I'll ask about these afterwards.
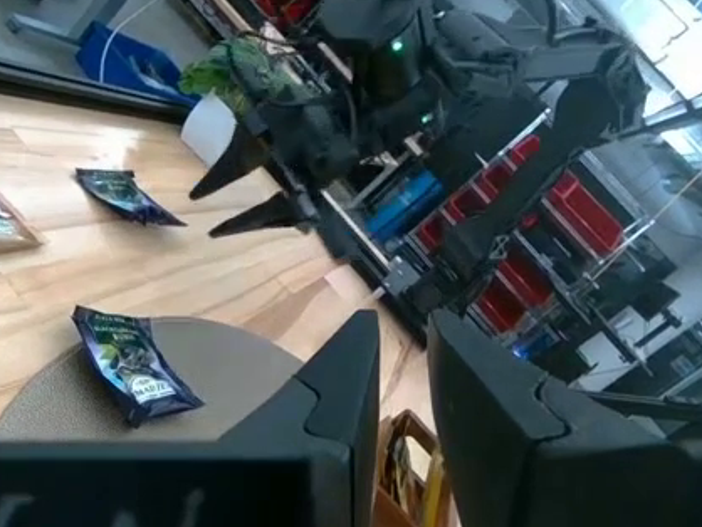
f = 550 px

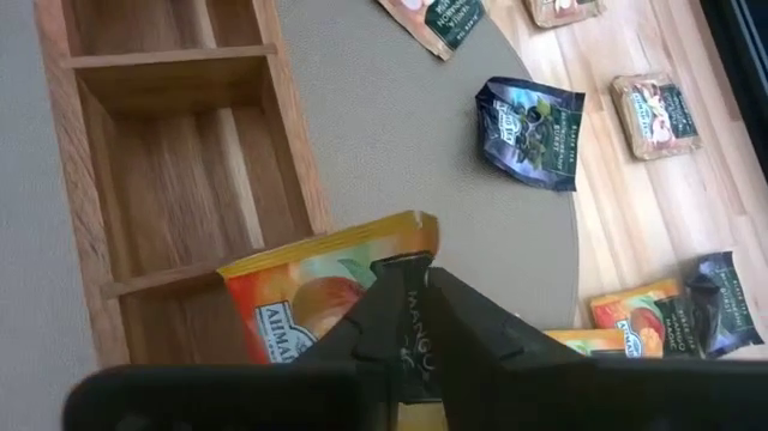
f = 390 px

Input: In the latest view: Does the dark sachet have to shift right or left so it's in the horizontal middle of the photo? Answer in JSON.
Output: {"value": "left"}
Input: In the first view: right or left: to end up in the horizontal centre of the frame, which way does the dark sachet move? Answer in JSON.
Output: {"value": "right"}
